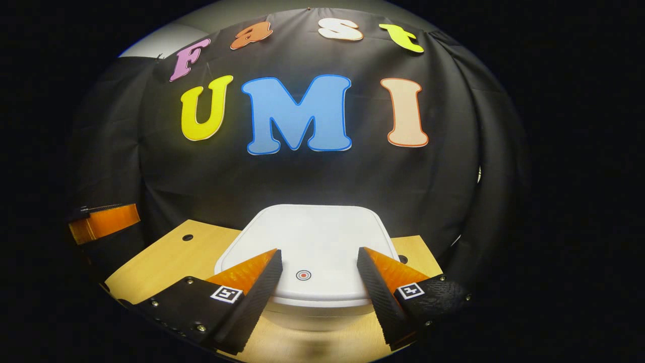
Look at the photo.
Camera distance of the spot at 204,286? 6.0cm.
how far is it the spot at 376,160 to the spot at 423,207 29.1cm.
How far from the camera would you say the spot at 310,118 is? 42.9cm.
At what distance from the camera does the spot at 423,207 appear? 52.2cm.
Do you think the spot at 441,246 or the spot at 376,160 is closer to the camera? The spot at 376,160.
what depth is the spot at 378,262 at 12.1cm.
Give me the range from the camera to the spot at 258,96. 40.3cm.
